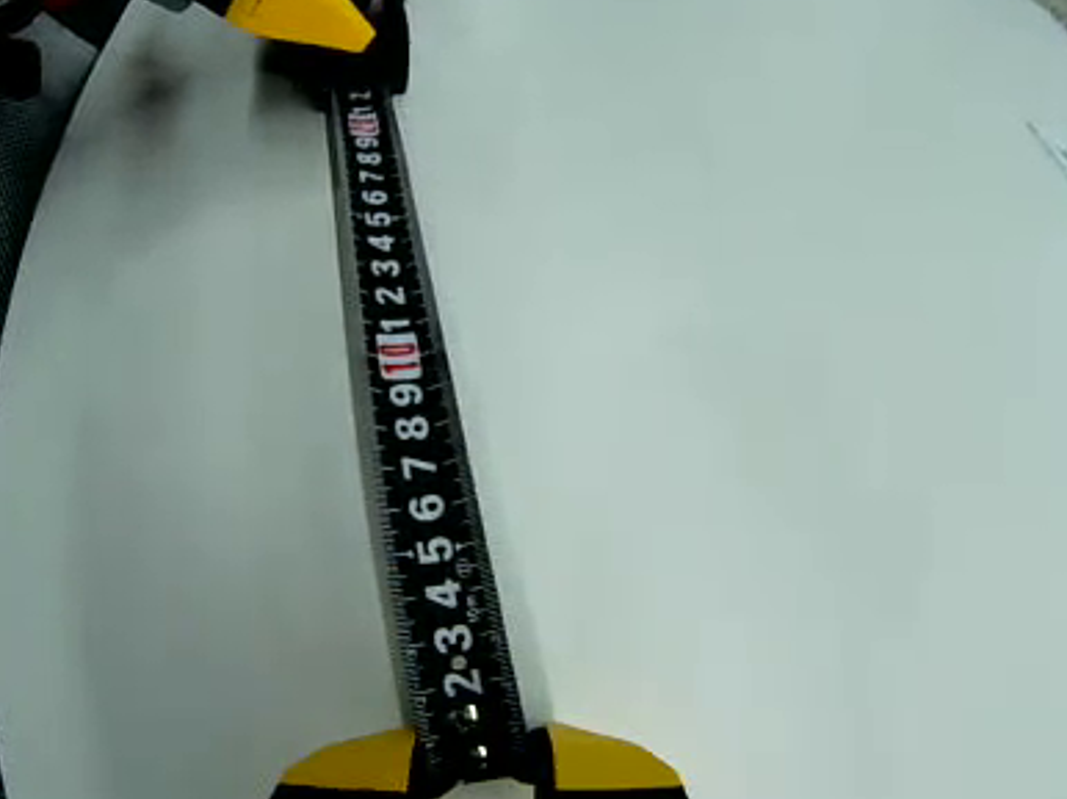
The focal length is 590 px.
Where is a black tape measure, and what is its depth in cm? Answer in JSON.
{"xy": [449, 631], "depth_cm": 11.3}
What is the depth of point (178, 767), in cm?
12.5
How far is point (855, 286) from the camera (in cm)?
16.6
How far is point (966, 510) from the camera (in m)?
0.14
